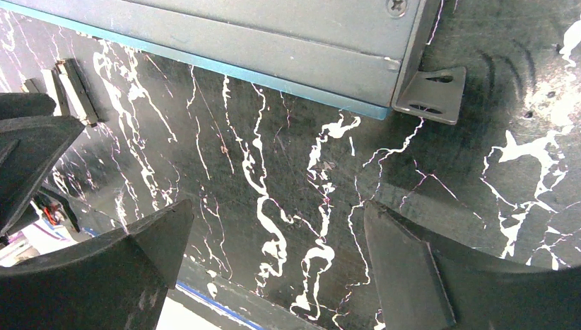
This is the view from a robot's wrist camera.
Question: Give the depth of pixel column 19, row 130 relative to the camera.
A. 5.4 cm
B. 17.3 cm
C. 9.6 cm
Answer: B

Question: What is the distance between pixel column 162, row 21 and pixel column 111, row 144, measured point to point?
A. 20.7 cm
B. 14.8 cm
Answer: A

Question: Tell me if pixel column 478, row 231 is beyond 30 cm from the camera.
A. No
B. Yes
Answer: A

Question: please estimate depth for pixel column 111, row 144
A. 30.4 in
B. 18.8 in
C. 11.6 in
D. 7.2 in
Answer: C

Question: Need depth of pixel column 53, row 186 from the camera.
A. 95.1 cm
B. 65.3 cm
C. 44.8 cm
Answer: C

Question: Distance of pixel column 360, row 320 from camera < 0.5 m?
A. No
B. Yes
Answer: B

